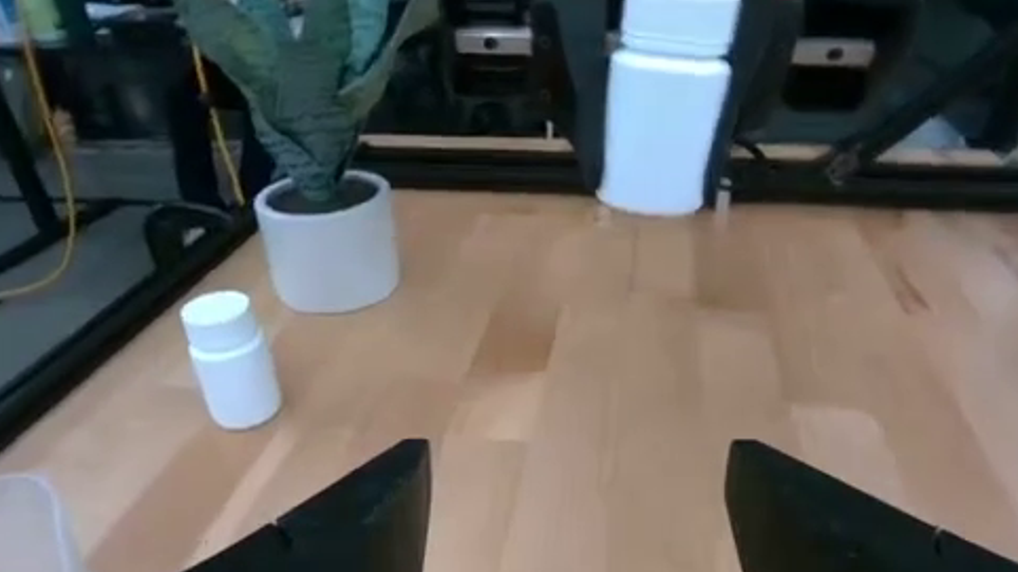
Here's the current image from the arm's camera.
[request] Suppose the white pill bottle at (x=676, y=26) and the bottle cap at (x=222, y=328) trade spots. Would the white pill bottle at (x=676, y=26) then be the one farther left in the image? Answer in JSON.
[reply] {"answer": "yes"}
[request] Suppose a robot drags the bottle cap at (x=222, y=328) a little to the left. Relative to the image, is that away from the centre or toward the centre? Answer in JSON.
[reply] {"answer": "away from the centre"}
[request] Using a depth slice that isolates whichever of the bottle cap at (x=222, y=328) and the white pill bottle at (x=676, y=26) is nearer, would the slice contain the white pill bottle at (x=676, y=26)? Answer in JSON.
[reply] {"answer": "yes"}
